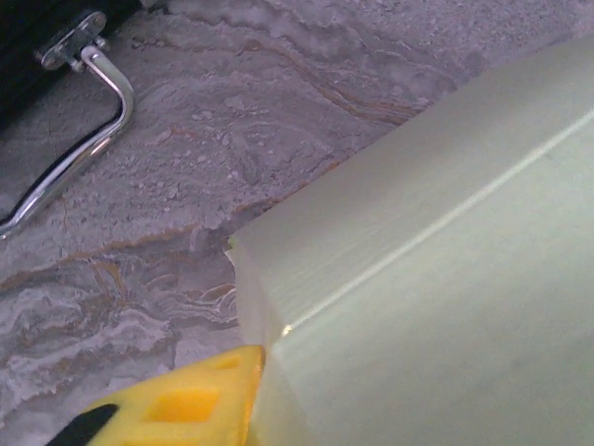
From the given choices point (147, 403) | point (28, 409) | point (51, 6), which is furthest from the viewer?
point (28, 409)

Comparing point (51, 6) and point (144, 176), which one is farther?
point (144, 176)

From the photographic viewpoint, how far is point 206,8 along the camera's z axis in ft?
0.685

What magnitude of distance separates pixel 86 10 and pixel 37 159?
7.6 centimetres

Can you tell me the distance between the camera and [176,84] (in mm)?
203

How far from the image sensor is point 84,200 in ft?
0.634

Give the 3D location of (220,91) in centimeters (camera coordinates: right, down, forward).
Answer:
(-4.1, -7.0, 20.5)

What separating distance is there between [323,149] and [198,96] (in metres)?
0.072

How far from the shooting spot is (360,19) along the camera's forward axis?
0.215 meters

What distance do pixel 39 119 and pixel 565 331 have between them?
0.759 ft

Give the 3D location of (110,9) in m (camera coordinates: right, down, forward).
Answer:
(-0.087, -0.099, 0.177)

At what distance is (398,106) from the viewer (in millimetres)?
212

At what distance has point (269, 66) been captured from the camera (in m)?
0.208

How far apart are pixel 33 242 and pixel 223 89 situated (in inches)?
4.84

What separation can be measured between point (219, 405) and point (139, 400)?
0.046ft

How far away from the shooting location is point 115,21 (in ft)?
0.614

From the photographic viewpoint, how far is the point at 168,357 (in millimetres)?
189

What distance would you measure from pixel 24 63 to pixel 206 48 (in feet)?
0.277

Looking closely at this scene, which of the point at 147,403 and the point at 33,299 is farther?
the point at 33,299

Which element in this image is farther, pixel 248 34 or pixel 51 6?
pixel 248 34

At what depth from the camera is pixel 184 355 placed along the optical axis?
0.189 m

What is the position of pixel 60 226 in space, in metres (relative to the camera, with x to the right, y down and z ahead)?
(-0.118, 0.002, 0.191)

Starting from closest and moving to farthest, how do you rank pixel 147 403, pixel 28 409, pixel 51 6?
pixel 147 403
pixel 51 6
pixel 28 409
